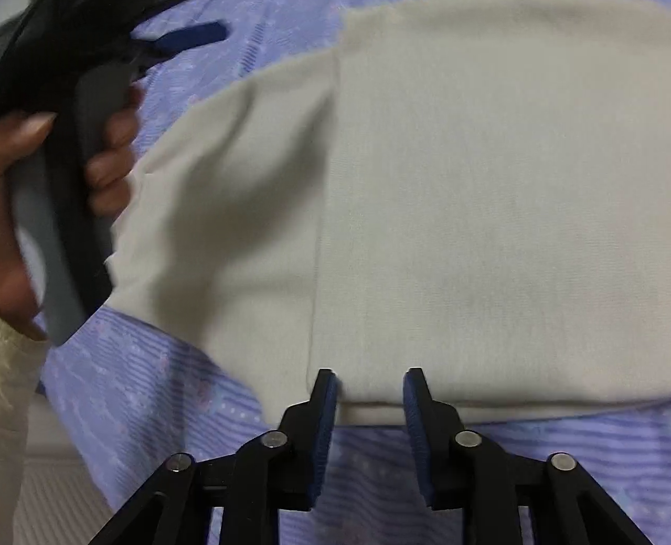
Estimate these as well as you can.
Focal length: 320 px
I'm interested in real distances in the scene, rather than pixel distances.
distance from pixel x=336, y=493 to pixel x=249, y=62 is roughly 40.7 cm
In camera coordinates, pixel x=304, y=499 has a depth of 6.4 cm.
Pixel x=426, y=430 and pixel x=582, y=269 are 8.4 cm apart.
